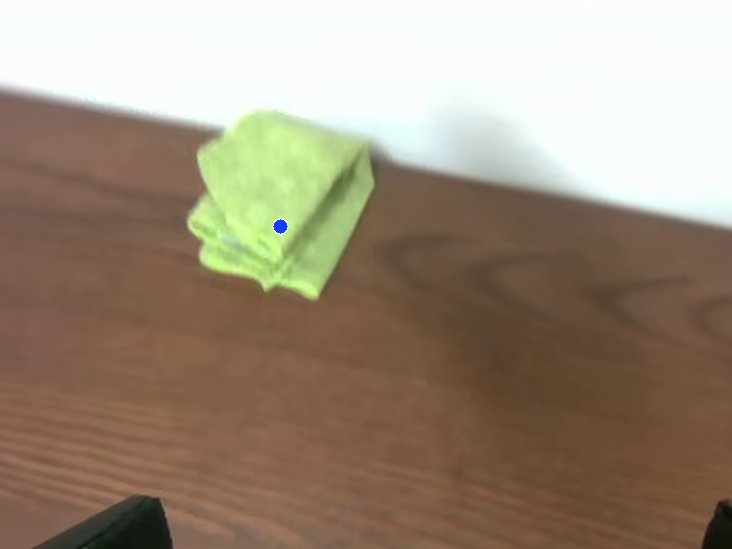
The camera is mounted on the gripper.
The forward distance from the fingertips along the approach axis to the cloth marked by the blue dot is 376 mm.
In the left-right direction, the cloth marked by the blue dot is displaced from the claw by 119 mm to the left.
